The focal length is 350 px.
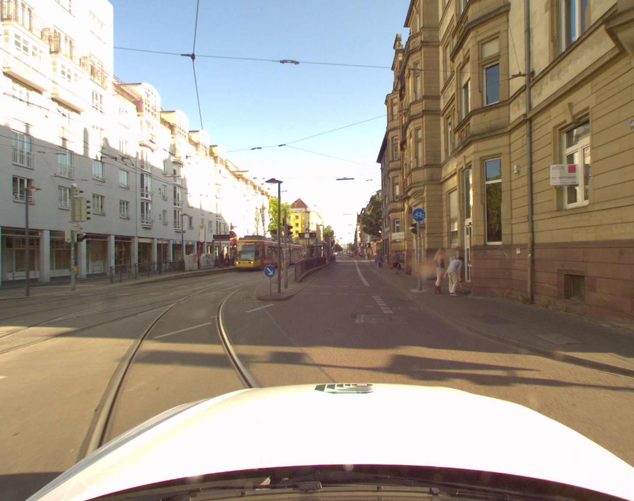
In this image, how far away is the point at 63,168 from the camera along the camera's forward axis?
26269mm

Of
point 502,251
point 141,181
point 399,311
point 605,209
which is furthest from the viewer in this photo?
point 141,181

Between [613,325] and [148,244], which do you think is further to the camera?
[148,244]

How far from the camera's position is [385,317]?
26.5 feet

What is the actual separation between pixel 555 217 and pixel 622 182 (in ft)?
7.56

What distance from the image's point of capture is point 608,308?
6917 millimetres

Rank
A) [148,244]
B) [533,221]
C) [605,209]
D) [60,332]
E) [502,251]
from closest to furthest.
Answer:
[60,332] → [605,209] → [533,221] → [502,251] → [148,244]

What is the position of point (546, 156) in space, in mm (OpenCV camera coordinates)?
(6300, -2537, 9244)

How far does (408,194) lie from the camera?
72.7 ft

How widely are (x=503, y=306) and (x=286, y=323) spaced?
238 inches

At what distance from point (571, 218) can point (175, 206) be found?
134 feet

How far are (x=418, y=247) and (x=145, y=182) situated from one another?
28.0 metres

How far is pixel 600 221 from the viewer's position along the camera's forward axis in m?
7.26

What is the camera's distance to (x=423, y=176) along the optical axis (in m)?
20.0

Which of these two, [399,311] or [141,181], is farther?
[141,181]

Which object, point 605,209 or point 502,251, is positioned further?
point 502,251

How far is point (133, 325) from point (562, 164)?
34.0 ft

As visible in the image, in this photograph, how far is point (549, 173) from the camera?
8.76 metres

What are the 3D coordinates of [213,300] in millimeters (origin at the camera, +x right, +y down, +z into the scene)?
(-3112, 1506, 11024)

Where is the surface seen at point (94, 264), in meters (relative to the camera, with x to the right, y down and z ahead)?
(-17.70, 1.14, 29.50)

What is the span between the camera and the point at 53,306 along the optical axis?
969 cm

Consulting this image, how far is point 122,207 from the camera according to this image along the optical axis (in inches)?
1299

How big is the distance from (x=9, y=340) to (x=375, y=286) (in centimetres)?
1455
